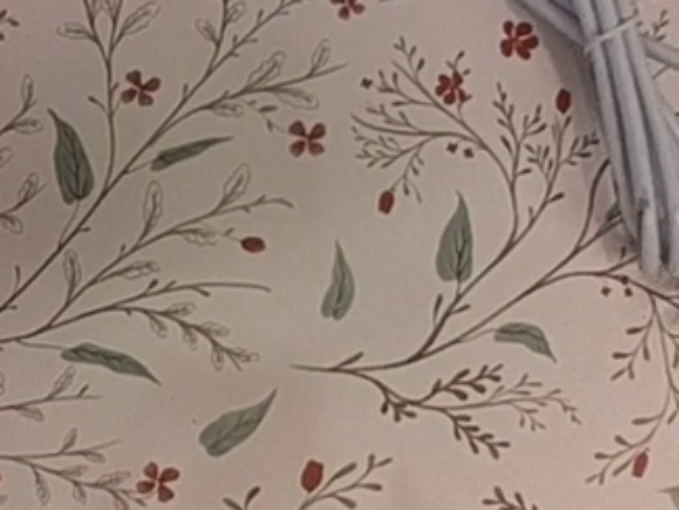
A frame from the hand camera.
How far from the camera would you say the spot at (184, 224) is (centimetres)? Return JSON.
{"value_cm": 24.3}

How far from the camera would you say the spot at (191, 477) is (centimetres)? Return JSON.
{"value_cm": 23.9}

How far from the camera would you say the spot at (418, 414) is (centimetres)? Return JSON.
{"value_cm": 25.2}

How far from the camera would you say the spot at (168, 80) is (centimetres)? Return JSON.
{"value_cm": 24.4}

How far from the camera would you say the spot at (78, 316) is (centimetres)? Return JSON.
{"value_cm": 23.6}

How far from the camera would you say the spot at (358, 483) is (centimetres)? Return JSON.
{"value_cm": 24.8}

